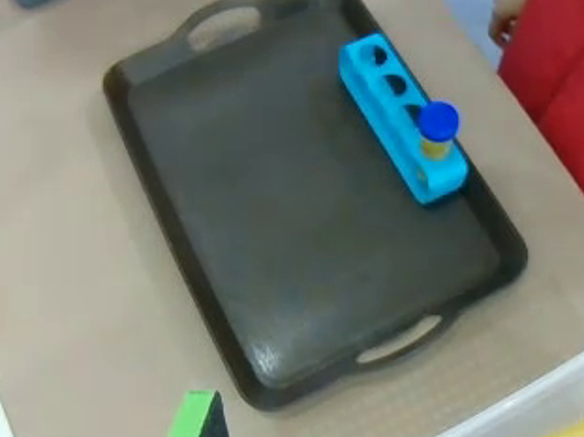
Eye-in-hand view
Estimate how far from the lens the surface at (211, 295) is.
around 61.5 centimeters
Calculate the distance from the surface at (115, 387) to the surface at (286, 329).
around 16.7 centimeters
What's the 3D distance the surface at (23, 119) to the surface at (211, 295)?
around 30.0 centimeters
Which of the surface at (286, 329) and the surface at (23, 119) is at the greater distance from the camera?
the surface at (23, 119)
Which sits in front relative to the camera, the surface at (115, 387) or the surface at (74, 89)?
the surface at (115, 387)
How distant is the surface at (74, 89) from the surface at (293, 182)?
around 27.4 centimeters
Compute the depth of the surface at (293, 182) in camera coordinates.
around 65.5 centimeters
